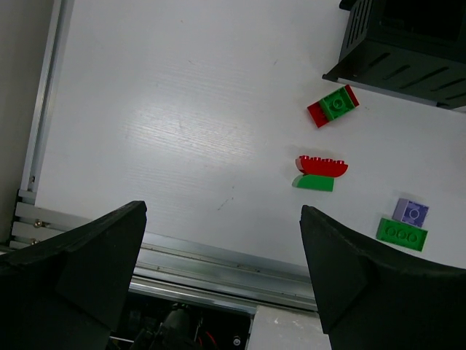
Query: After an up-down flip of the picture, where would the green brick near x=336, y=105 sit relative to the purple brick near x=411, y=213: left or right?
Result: left
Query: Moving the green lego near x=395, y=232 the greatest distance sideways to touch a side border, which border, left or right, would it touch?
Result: left
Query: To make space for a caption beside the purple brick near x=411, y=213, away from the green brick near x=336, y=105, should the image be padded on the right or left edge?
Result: right
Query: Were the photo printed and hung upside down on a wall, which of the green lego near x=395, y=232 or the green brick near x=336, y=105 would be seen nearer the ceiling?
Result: the green lego
